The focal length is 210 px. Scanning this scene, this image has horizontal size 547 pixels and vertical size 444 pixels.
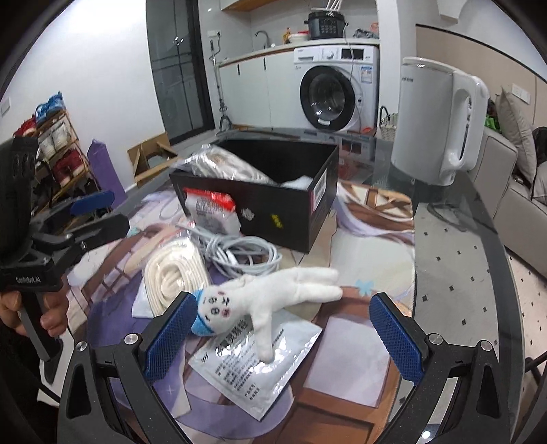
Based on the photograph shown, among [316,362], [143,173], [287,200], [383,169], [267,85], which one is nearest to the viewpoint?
[316,362]

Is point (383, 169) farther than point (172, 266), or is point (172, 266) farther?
point (383, 169)

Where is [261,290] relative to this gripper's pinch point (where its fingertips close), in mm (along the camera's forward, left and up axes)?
(21, 17, -3)

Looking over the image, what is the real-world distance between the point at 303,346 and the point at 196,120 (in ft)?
8.331

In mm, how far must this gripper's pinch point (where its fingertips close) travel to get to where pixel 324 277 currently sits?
44

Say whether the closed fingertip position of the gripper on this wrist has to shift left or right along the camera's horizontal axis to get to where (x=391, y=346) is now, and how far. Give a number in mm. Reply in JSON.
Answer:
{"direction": "right", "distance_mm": 48}

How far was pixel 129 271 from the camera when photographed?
20.9 cm

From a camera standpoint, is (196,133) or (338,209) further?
(196,133)

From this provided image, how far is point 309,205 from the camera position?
0.557ft

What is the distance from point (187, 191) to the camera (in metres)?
0.199

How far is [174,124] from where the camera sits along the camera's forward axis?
72.26 inches

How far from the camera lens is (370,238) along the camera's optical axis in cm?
21.9

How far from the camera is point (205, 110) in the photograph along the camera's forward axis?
78.26 inches

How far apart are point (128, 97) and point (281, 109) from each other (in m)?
1.275

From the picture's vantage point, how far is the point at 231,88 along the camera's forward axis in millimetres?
1811

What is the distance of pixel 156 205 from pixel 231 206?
21.6 centimetres

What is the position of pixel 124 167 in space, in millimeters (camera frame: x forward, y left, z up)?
(1149, 1168, 510)

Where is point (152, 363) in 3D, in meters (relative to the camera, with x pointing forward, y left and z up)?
(0.056, 0.048, -0.047)

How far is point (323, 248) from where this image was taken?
215 mm

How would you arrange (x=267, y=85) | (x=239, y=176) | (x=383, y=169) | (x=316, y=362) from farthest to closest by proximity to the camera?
(x=267, y=85) → (x=383, y=169) → (x=239, y=176) → (x=316, y=362)

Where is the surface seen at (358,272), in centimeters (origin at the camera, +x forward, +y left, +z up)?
(18.9, -7.1, -3.4)

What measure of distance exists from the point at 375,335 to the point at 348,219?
14.4 centimetres

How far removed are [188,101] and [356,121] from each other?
1.822 m

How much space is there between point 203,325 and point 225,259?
69 mm

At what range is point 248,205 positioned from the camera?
0.198 meters

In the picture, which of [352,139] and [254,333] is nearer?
[254,333]

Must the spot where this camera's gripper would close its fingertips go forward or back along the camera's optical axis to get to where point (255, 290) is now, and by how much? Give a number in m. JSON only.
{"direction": "forward", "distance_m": 0.021}
